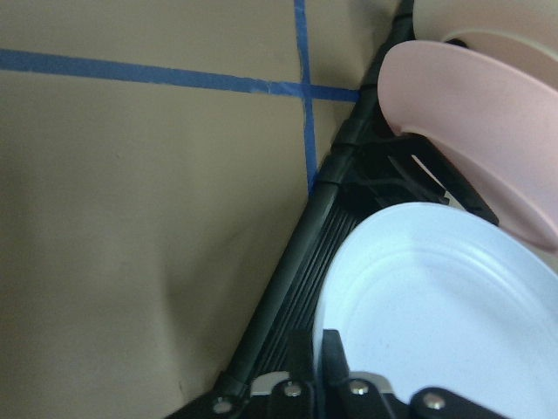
The distance from the camera to the surface at column 65, row 314 is 20.1 centimetres.
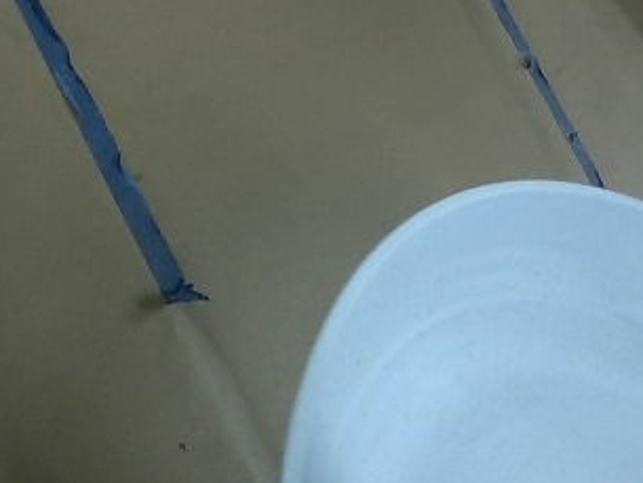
The distance from the camera to the surface at column 603, row 450 is 21.7 centimetres.
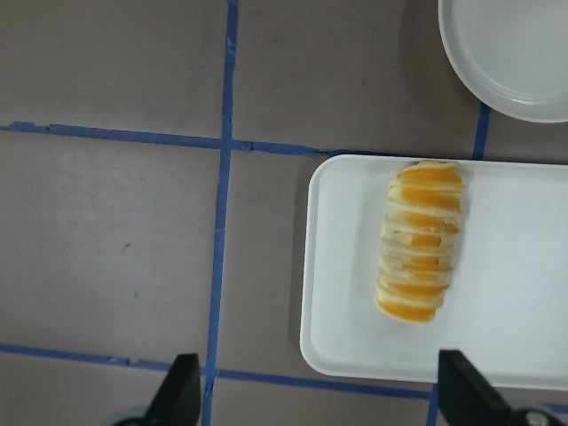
The distance from the camera to the surface at column 313, row 309 is 41.7 centimetres.
